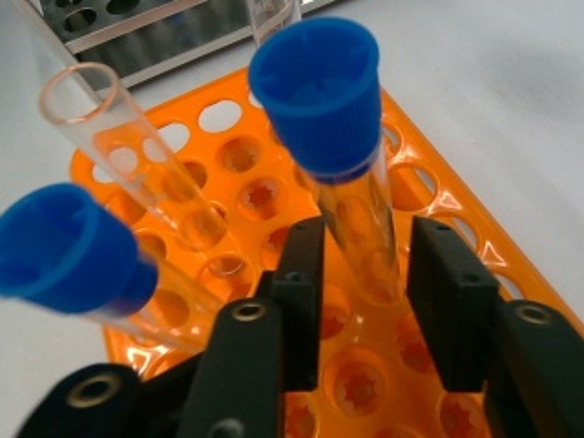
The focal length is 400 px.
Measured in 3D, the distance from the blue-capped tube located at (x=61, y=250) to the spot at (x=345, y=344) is 8 cm.
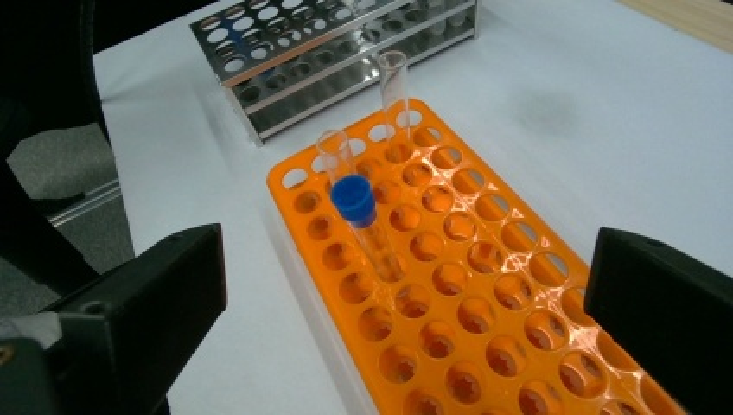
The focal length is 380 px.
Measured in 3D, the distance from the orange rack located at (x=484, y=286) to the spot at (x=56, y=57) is 134 cm.
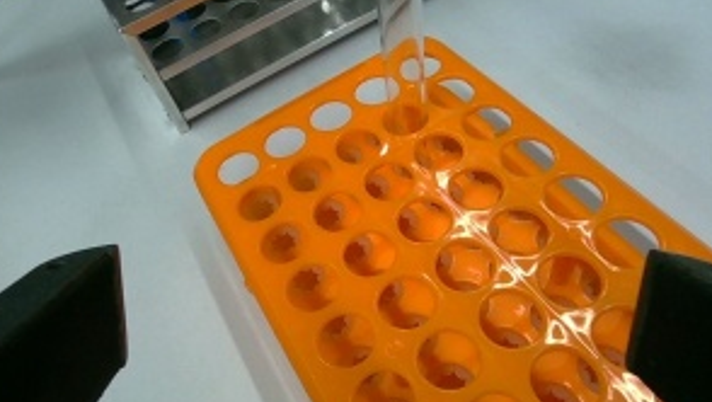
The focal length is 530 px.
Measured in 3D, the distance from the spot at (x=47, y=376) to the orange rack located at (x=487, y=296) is 13 cm.
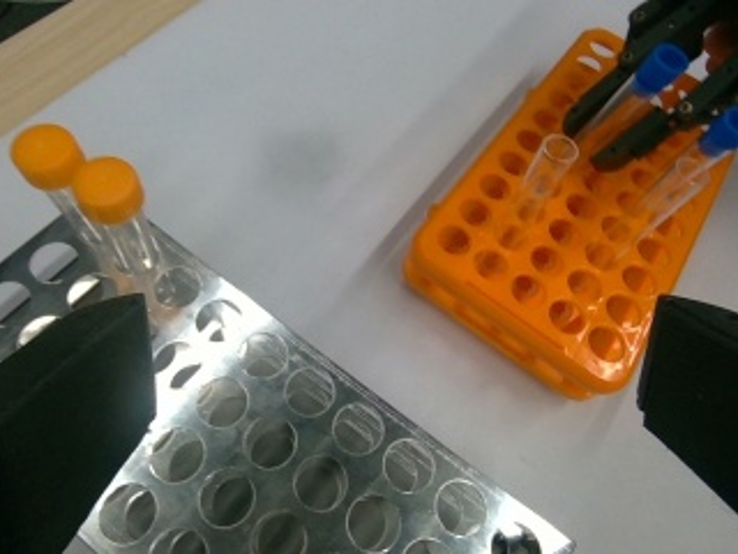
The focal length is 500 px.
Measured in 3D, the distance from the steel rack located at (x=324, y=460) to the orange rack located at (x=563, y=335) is 13 cm.
